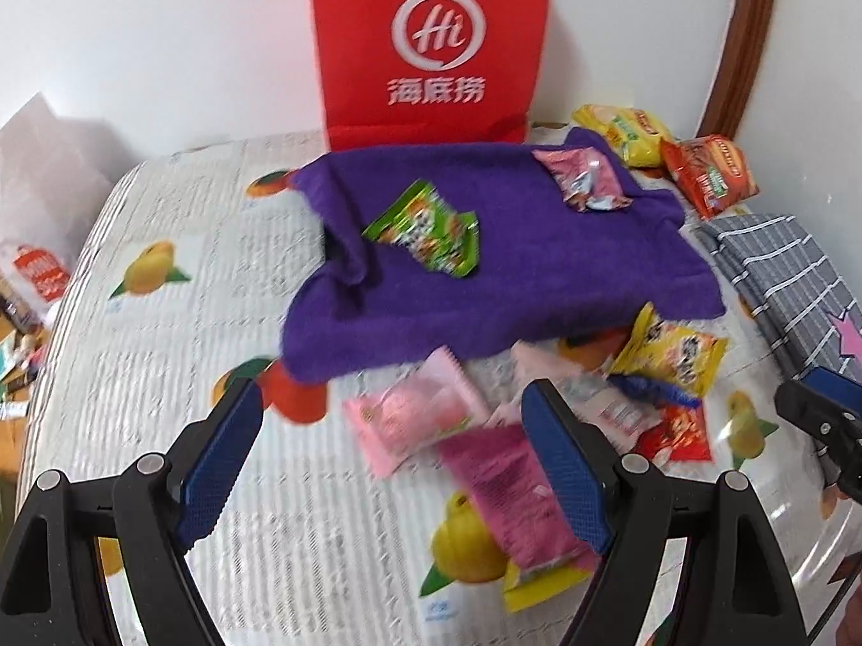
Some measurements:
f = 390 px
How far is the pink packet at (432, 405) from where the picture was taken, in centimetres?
It's 22.4 cm away.
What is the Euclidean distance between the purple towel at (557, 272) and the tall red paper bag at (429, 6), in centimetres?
25.9 cm
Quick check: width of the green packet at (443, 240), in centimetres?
Approximately 4.9 cm.
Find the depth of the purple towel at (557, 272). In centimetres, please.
Roughly 31.2 cm from the viewpoint.
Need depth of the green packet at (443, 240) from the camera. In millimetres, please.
Its depth is about 288 mm.
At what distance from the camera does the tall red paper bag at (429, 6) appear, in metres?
0.285 m, roughly.
